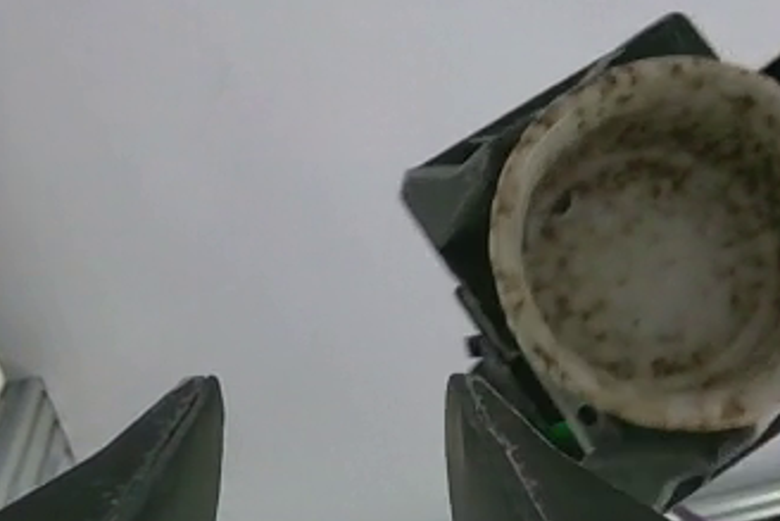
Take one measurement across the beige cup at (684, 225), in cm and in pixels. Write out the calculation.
Actual size ≈ 7.3 cm
Opposite edges: (684, 58), (684, 429)
Apparent size = 429 - 58 = 371 px
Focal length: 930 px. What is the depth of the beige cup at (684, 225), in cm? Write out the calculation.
Distance = focal length · actual size / apparent size = 930 · 7.3 / 371 = 18.3 cm
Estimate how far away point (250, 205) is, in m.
0.739
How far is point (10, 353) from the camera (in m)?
0.776
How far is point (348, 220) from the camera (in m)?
0.751
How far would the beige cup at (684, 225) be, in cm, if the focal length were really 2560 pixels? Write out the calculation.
Distance = focal length · actual size / apparent size = 2560 · 7.3 / 371 = 50.4 cm
